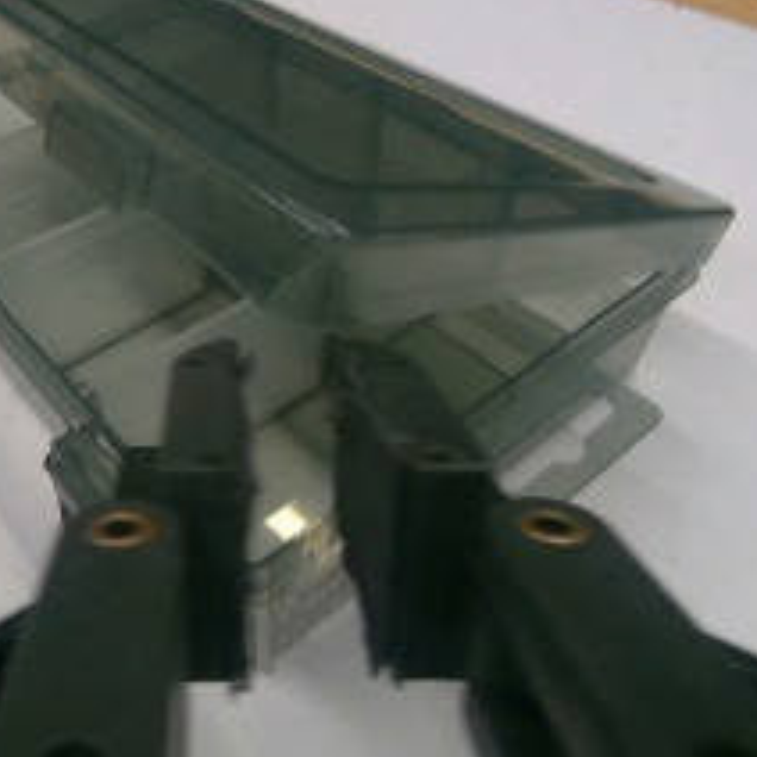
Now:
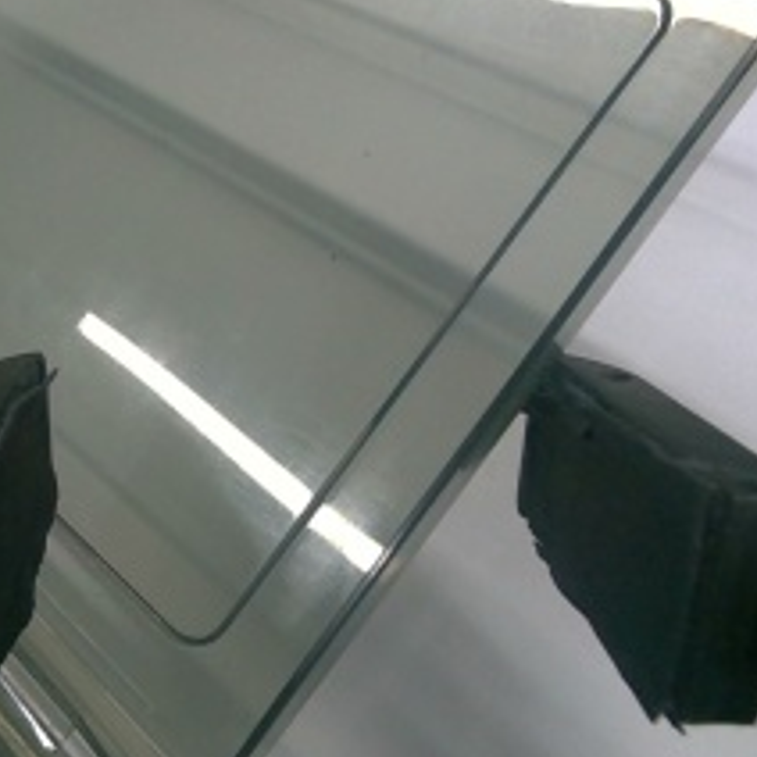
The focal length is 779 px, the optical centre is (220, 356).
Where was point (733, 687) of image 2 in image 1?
on the gripper
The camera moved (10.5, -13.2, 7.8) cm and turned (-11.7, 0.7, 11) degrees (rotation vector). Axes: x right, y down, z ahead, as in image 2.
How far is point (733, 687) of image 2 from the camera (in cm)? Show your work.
In image 1: it moves with the camera, so can't triangulate
Estimated depth: about 6.9 cm
